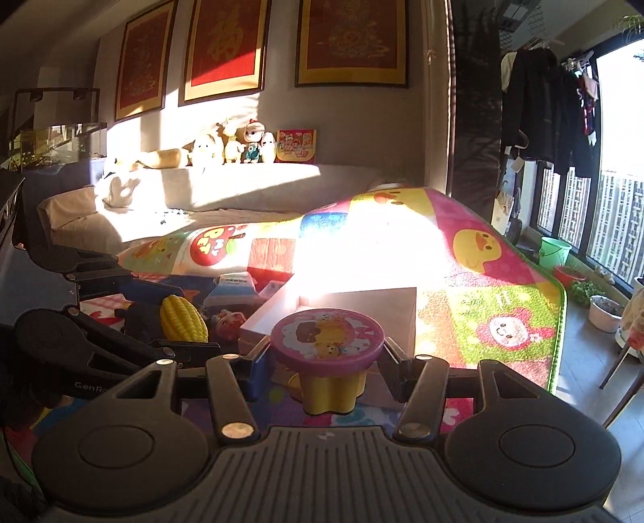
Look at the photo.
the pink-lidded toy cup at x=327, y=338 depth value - 12 cm
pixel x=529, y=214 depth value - 333 cm
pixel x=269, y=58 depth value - 156 cm
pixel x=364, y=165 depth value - 164 cm
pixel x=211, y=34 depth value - 155 cm
